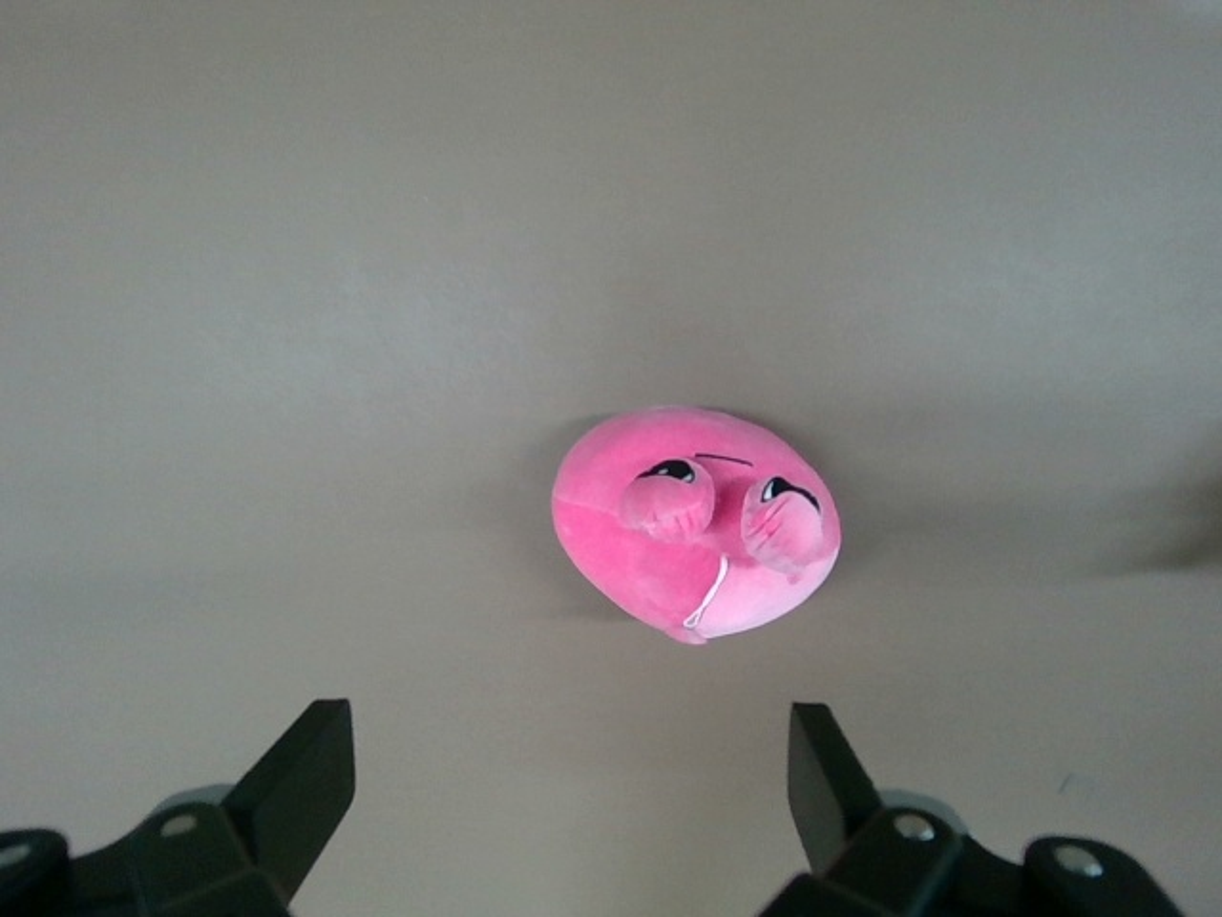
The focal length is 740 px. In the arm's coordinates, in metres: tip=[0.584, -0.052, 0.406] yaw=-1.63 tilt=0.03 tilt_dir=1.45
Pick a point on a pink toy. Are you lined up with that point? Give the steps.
Pink toy: at (690, 514)
Going straight down, the gripper lands at: (615, 529)
Gap right in the image ≈ 0.041 m
Gap up in the image ≈ 0.017 m
Image right, in the arm's axes = (cos(yaw), sin(yaw)) = (cos(-1.63), sin(-1.63)) = (-0.059, -0.998)
Image up, in the arm's axes = (-sin(yaw), cos(yaw)) = (0.998, -0.059)
Move = gap right · image right + gap up · image up = 0.041 · (-0.059, -0.998) + 0.017 · (0.998, -0.059) = (0.015, -0.042) m
Goal = tip + move = (0.584, -0.052) + (0.015, -0.042) = (0.599, -0.094) m
Length of the move = √(0.015² + (-0.042)²) = 0.045 m
Lined up (within 0.02 m)? 0.045 ≥ 0.02, so no
